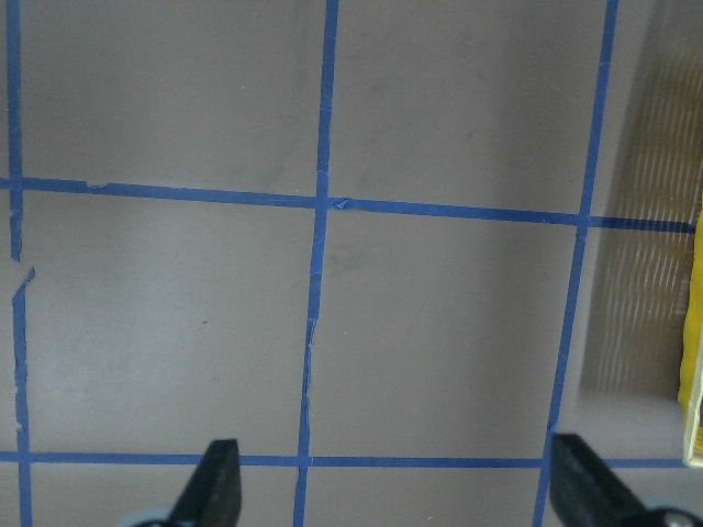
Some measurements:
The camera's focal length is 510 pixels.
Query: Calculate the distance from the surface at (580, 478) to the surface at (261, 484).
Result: 40.7 cm
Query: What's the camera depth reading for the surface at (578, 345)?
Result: 48.1 cm
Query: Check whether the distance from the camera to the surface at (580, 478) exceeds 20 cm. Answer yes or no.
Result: no
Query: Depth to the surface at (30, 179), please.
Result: 40.5 cm
